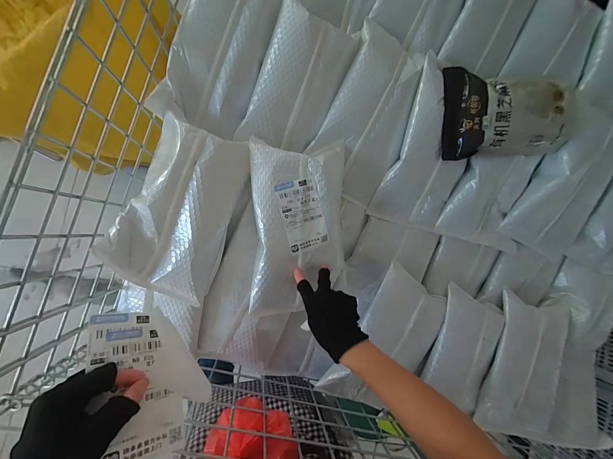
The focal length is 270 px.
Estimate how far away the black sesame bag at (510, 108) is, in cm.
52.3
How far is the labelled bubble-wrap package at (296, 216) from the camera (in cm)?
50.8
